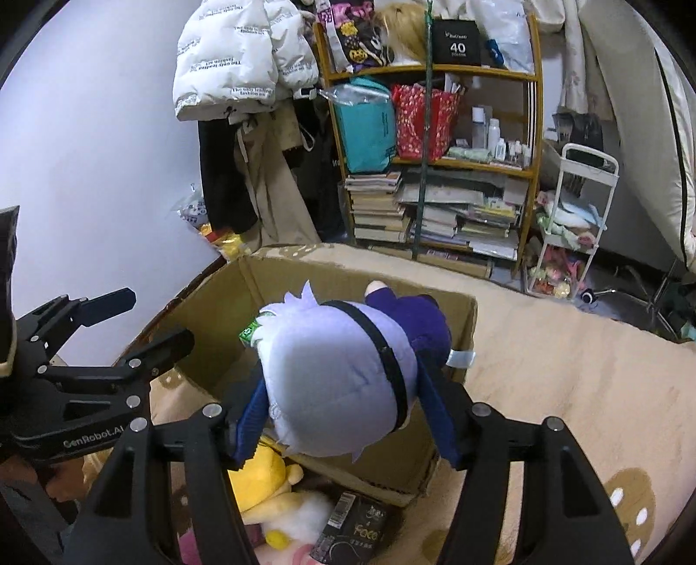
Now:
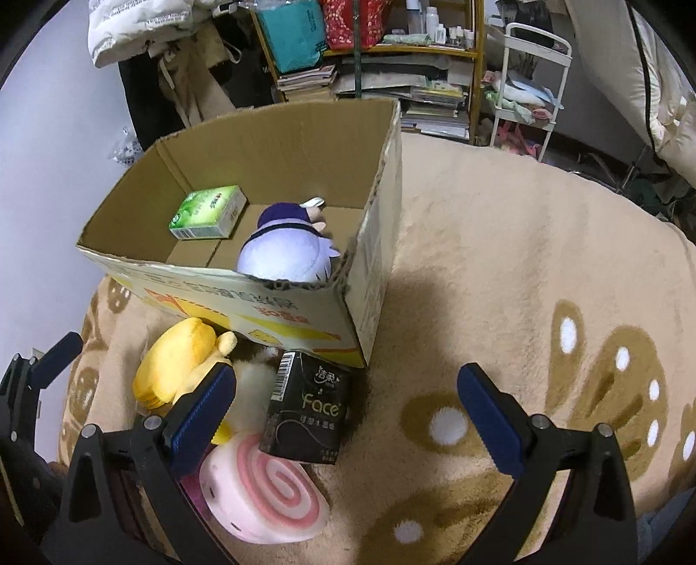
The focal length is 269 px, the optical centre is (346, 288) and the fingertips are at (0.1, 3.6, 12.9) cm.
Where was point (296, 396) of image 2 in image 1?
[351, 526]
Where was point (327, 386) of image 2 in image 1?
[373, 520]
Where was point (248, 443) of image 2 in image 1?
[302, 550]
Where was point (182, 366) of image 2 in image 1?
[259, 495]
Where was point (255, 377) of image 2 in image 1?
[316, 506]
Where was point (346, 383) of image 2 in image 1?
[386, 516]
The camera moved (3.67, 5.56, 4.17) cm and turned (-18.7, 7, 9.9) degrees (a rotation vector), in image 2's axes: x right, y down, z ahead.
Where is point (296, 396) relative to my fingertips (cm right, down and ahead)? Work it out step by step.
Match in image 1: (351, 526)
Lens distortion: too large to triangulate
Depth ~ 14.2 cm
Right of the camera ~ -2.8 cm
Down from the camera ~ 6.1 cm
Offset = (right, down, depth) - fingertips = (-2.8, 6.1, 14.2) - (0.1, 3.6, 12.9) = (-2.9, 2.5, 1.3) cm
Between the fingers? no
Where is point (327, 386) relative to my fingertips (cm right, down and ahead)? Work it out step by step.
Match in image 1: (373, 520)
Lens distortion: too large to triangulate
Depth ~ 15.6 cm
Right of the camera ~ -1.2 cm
Down from the camera ~ 6.0 cm
Offset = (right, down, depth) - fingertips = (-1.2, 6.0, 15.6) - (0.1, 3.6, 12.9) = (-1.3, 2.4, 2.7) cm
Between the fingers? no
